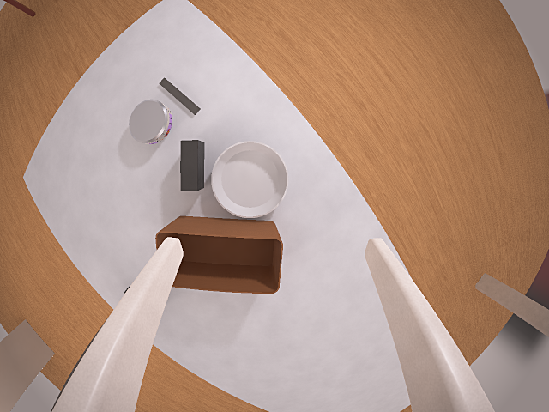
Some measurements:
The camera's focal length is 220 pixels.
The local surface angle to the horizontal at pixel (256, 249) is 0 deg.
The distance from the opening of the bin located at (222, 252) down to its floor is 103 mm.
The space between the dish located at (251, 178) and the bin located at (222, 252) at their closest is 9 mm.
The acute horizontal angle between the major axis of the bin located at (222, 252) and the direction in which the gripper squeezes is 4 deg.
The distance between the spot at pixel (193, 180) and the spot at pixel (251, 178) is 110 mm.
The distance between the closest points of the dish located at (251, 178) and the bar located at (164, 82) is 98 mm.
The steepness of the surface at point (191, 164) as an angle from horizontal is 0 deg.
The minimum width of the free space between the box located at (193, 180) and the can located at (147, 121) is 47 mm.
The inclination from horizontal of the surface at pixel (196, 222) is 90 deg.
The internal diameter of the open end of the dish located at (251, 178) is 133 mm.
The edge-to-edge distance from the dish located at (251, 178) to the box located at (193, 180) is 19 mm.
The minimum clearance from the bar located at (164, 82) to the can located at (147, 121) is 23 mm.
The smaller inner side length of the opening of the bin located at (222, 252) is 95 mm.
